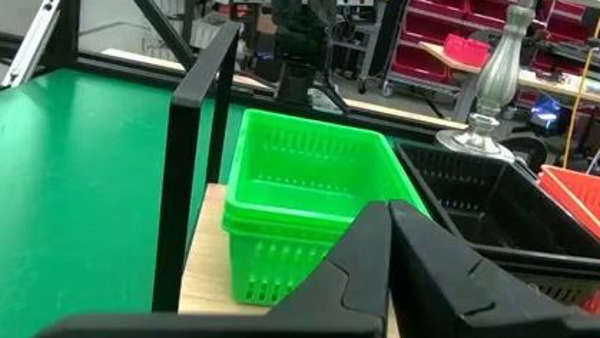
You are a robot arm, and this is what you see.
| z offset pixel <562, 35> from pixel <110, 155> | 106.4 inches |
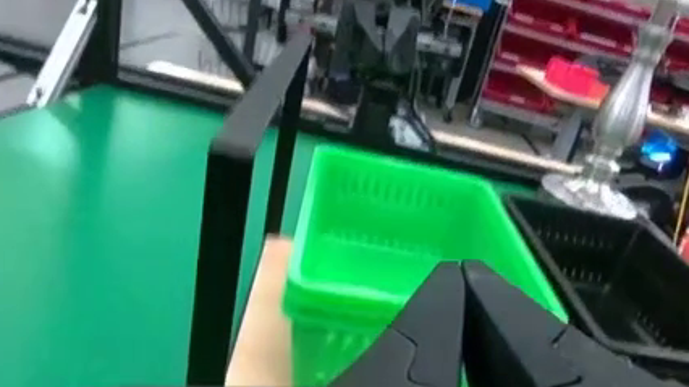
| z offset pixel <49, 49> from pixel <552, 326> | 27.3 inches |
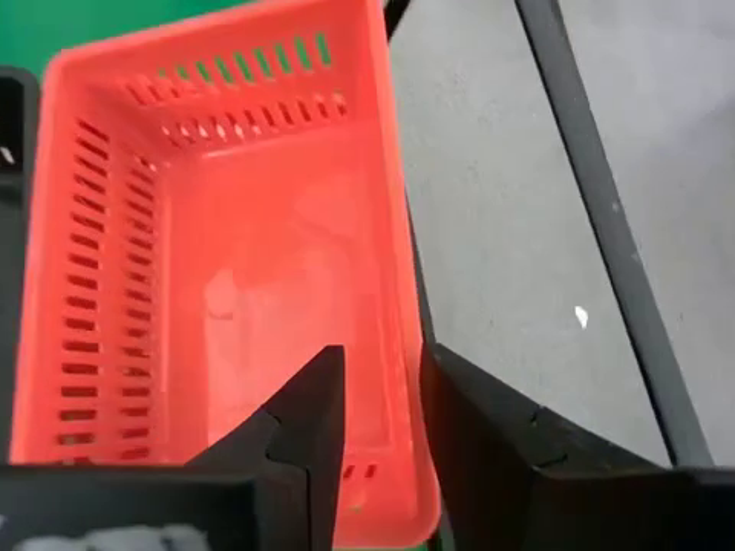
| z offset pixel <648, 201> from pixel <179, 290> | 53.0 inches |
